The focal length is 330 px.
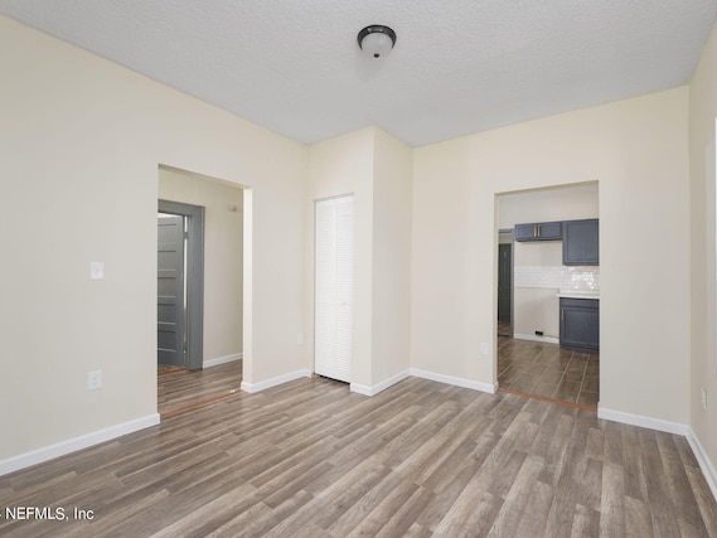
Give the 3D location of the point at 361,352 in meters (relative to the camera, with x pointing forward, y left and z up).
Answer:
(3.54, -0.03, -0.90)

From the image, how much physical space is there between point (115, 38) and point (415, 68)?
2.09 metres

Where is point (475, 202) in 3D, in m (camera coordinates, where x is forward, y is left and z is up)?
(3.67, -1.30, 0.74)

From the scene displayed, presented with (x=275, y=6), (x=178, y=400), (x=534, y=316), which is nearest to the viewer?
(x=275, y=6)

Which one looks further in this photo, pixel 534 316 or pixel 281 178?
pixel 534 316

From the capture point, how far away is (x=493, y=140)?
11.7 ft

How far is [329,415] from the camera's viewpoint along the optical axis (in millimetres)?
2954

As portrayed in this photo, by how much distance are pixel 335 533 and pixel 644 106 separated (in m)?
3.86

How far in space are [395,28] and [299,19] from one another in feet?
1.96

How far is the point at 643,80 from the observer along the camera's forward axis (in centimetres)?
258

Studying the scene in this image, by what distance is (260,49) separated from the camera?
2.31 m

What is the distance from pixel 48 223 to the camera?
221 centimetres

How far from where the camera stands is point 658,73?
249cm

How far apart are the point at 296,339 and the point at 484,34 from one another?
133 inches

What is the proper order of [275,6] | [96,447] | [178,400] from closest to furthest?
[275,6] < [96,447] < [178,400]

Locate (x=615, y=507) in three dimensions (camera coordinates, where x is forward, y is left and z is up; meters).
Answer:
(1.81, -1.41, -1.31)

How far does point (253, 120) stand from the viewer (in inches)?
135

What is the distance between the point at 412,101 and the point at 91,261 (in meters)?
2.90

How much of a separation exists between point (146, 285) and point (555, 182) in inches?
150

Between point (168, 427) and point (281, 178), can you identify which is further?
point (281, 178)

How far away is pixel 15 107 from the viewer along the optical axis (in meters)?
2.09

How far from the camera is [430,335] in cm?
398

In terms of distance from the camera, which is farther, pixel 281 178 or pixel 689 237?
pixel 281 178
